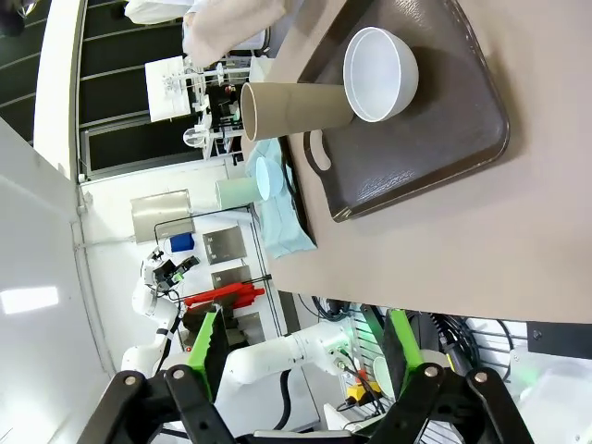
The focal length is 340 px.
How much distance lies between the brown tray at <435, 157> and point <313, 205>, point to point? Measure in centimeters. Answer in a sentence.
That's roughly 39.4 centimeters.
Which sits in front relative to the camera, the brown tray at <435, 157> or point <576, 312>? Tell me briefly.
Point <576, 312>, by the look of it.
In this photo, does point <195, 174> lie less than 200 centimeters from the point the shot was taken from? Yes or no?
no
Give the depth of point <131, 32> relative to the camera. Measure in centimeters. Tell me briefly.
Depth: 419.1 centimeters.
